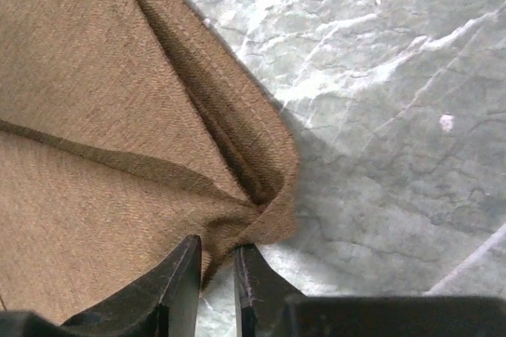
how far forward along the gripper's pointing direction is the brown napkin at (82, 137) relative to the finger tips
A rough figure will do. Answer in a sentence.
It's 7 centimetres.
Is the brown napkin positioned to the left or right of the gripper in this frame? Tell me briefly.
Should be left.
